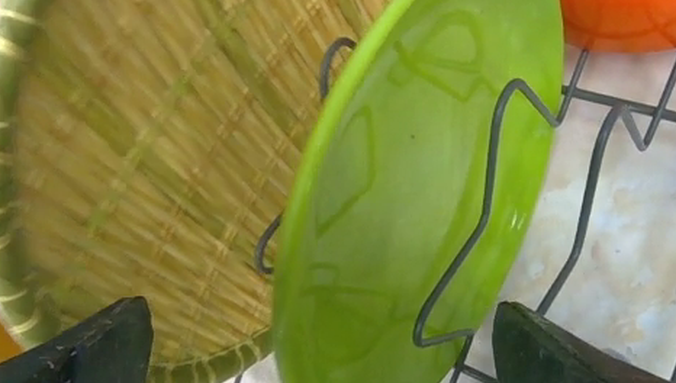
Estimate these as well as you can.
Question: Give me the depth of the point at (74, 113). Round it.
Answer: 15 centimetres

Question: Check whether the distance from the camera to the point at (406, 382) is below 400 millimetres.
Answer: yes

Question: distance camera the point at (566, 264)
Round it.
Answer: 24 centimetres

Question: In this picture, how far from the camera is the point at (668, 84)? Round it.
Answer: 23 centimetres

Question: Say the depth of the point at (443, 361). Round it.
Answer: 20 centimetres

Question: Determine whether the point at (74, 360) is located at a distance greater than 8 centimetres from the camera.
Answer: yes

